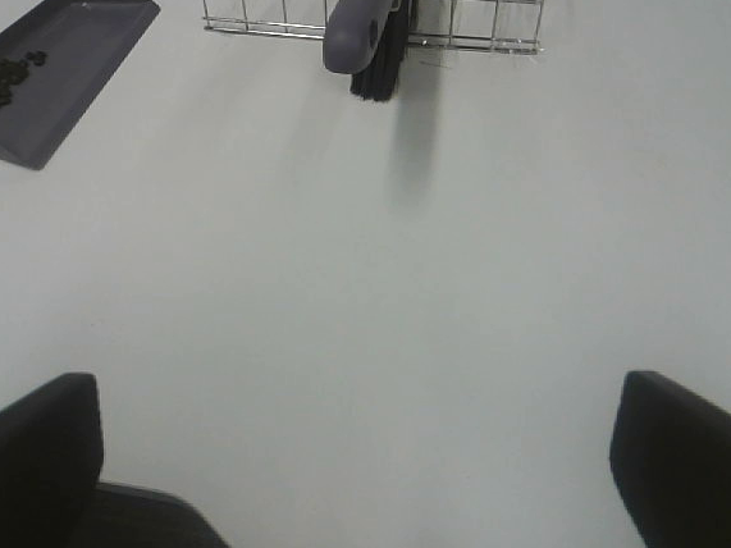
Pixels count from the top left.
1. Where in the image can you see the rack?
(485, 18)
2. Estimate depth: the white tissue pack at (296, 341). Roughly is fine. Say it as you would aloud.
No white tissue pack in view
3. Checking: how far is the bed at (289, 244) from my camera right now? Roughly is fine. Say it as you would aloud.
Can't see any bed
